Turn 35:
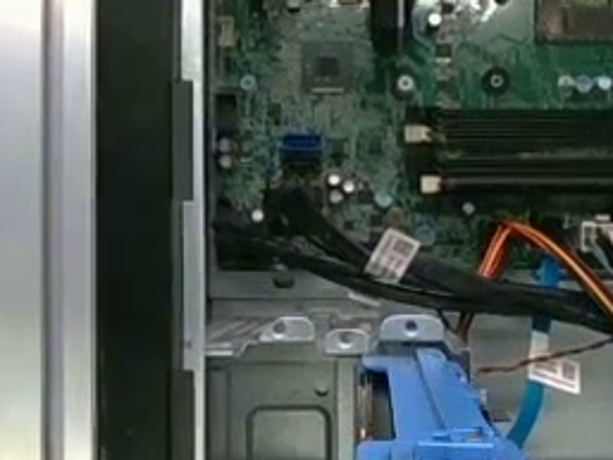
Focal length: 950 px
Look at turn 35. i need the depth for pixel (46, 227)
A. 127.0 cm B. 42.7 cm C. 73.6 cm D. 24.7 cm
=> B.
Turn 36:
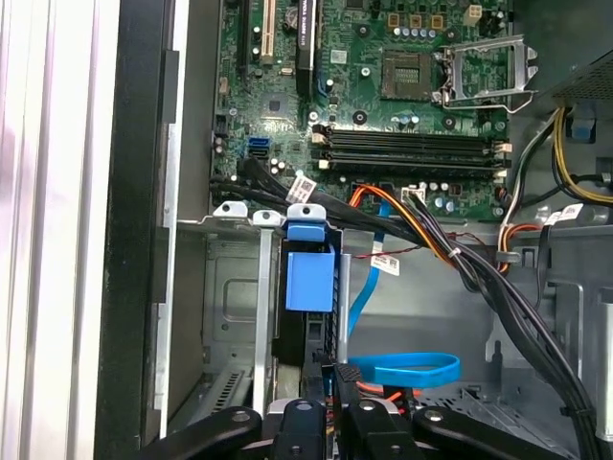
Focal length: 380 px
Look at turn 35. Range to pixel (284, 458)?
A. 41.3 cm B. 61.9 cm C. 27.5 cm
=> A.
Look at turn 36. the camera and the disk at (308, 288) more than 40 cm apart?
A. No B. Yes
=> A.
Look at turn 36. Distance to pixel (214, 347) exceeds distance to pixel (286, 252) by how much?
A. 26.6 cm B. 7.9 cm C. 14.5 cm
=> C.
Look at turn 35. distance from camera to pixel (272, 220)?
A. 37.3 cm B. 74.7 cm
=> A.
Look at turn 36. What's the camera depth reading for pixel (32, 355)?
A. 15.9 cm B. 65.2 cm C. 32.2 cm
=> C.
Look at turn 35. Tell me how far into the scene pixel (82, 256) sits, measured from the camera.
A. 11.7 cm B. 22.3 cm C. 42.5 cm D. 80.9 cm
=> C.
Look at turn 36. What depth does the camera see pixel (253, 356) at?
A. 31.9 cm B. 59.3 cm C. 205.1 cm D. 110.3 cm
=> A.
